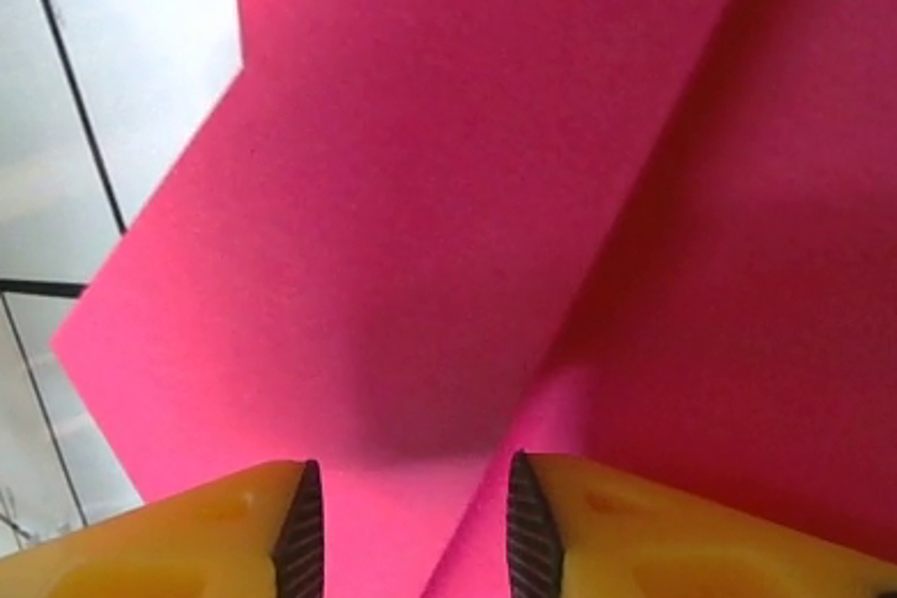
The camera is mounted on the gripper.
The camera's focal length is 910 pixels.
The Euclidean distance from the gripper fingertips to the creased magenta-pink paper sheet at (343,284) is 2.9 centimetres.
